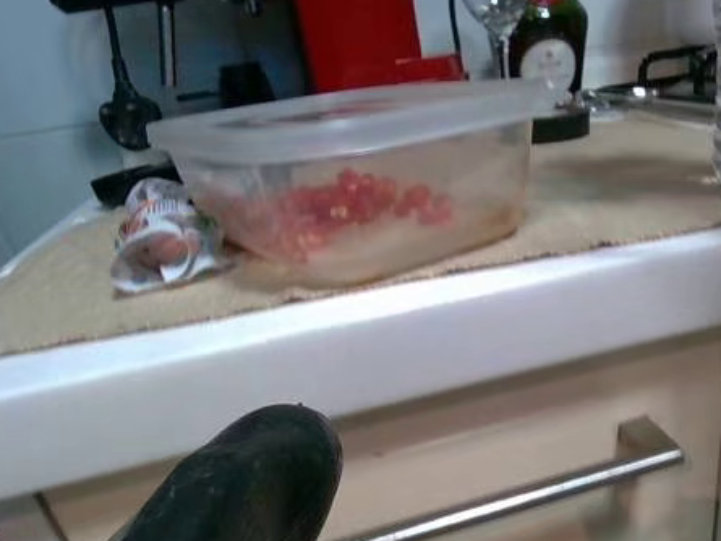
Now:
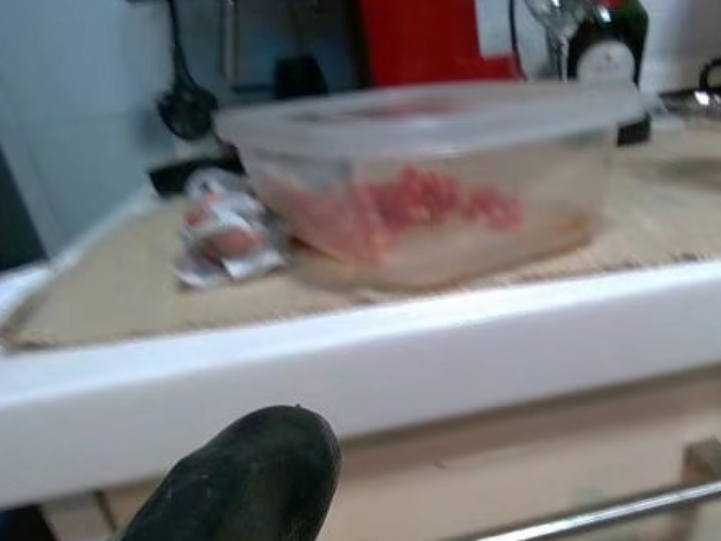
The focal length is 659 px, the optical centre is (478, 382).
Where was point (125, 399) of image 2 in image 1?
[59, 403]
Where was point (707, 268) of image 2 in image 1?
[622, 253]
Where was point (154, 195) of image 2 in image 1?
[98, 205]
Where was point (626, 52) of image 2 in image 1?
[566, 49]
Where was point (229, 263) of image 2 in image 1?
[163, 268]
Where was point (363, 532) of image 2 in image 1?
hidden
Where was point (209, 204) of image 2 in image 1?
[143, 213]
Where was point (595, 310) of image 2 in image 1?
[515, 298]
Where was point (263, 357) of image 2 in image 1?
[193, 356]
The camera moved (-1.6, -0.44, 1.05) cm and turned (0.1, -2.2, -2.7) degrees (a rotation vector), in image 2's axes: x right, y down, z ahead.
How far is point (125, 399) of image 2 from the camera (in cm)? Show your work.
Match in image 1: (59, 403)
Lens distortion: small
Without the rotation = (59, 403) rotated by (-0.1, 2.2, 2.7) degrees = (93, 385)
Shift in x = 93 − 125 = -32 px
Pixels from centre = 93 − 478 = -385 px
Depth = (focal length × move right − pixels from centre × move ahead) ÷ shift = (659 × (-1.6) − (-385) × 1.05) ÷ (-32) = (-1054.4 − (-404.25)) ÷ (-32) = -650.15 ÷ (-32) = 20.3 cm
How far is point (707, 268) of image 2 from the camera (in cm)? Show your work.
Match in image 1: (622, 253)
Lens distortion: small
Without the rotation = (622, 253) rotated by (-0.1, 2.2, 2.7) degrees = (655, 261)
Shift in x = 655 − 707 = -52 px
Pixels from centre = 655 − 478 = 177 px
Depth = (focal length × move right − pixels from centre × move ahead) ÷ shift = (659 × (-1.6) − 177 × 1.05) ÷ (-52) = (-1054.4 − 185.85) ÷ (-52) = -1240.25 ÷ (-52) = 23.9 cm
